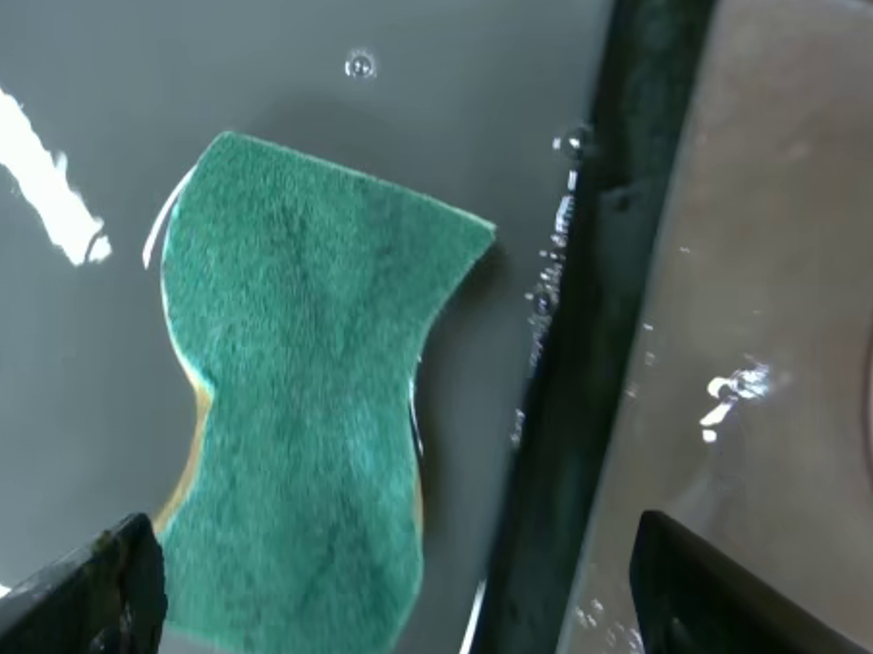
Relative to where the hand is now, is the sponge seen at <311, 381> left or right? left
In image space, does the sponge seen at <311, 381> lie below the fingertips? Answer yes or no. no
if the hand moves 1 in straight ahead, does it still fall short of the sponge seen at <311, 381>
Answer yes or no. yes
